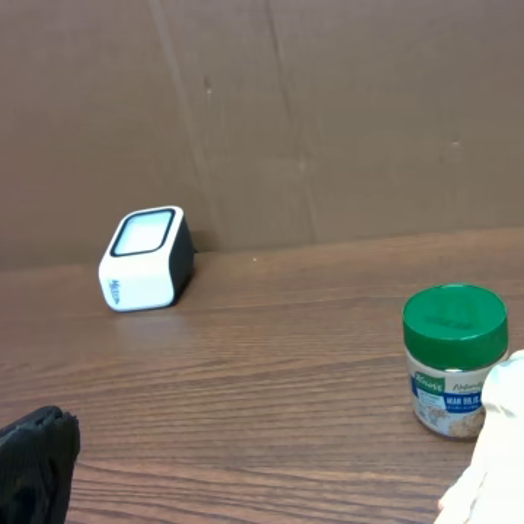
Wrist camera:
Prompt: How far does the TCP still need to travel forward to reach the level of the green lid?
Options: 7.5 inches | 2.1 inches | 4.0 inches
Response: 7.5 inches

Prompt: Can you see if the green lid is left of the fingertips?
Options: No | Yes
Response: No

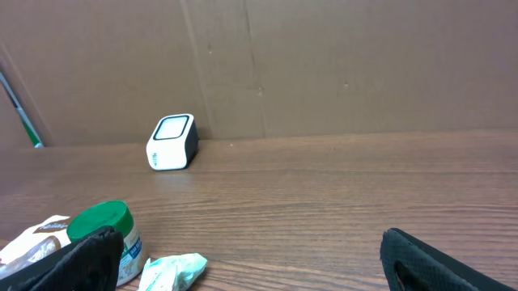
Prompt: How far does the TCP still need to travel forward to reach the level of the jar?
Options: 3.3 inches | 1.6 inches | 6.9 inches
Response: 6.9 inches

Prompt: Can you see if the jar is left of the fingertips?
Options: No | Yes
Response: Yes

